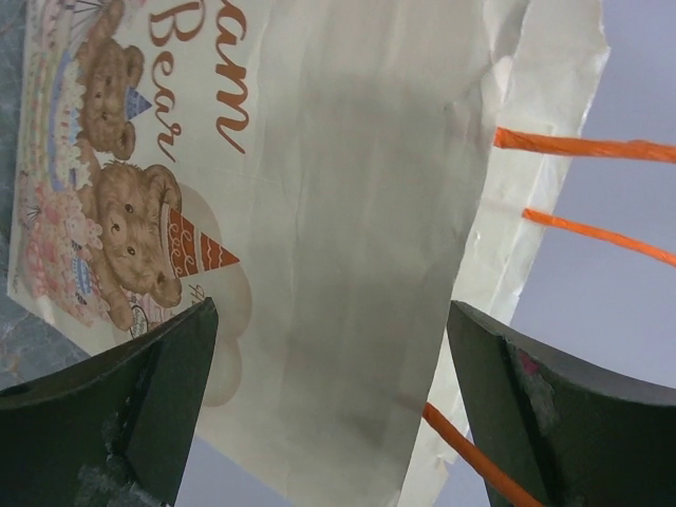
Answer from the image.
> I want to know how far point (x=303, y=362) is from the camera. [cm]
Its depth is about 14.1 cm.
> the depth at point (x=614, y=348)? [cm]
63.1 cm from the camera.
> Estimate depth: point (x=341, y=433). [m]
Approximately 0.137 m.
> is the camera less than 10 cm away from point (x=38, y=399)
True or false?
True
